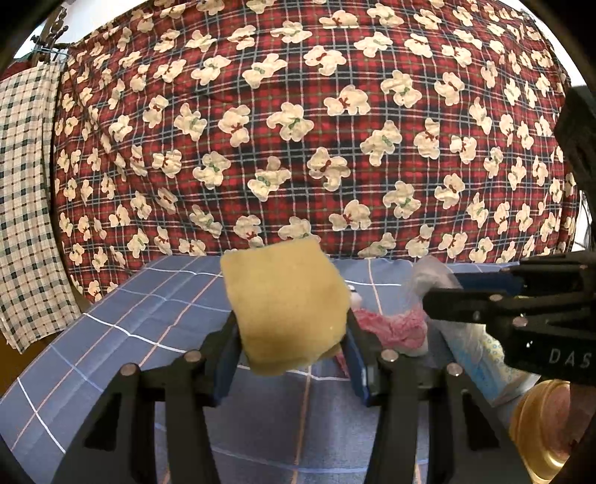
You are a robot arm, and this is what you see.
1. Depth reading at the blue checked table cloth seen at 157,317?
268 mm
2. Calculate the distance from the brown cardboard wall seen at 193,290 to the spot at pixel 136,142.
I can't tell, because I don't see any brown cardboard wall.
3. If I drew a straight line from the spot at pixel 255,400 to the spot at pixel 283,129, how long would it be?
372 mm
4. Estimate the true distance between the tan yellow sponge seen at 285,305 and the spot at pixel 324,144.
319 mm
